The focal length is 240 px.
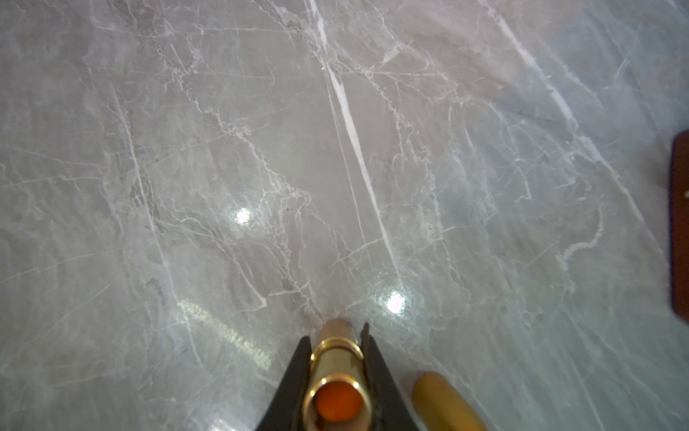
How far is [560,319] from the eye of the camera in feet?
0.384

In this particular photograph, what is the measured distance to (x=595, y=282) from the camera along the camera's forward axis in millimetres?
121

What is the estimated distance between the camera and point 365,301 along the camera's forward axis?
11.7cm

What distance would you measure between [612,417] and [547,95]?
15.6 cm

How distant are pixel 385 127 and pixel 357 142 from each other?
0.062ft

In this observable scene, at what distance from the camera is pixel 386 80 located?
0.146 metres

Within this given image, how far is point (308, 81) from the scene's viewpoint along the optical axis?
14.5 centimetres

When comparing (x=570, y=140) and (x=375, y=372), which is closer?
(x=375, y=372)

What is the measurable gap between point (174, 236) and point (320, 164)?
82 millimetres

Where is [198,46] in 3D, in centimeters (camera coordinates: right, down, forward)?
(-8.6, -9.4, 14.9)

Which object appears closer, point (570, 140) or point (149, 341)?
point (149, 341)

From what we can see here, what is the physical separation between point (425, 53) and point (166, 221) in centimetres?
17.5

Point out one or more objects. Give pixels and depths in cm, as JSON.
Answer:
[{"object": "open gold lipstick tube", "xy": [337, 377], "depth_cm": 5.8}]

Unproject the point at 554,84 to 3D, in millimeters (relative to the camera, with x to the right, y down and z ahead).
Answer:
(134, -72, 148)

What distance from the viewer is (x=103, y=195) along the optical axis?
0.126 metres

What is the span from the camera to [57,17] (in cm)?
15.2

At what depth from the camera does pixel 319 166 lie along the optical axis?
0.133 meters
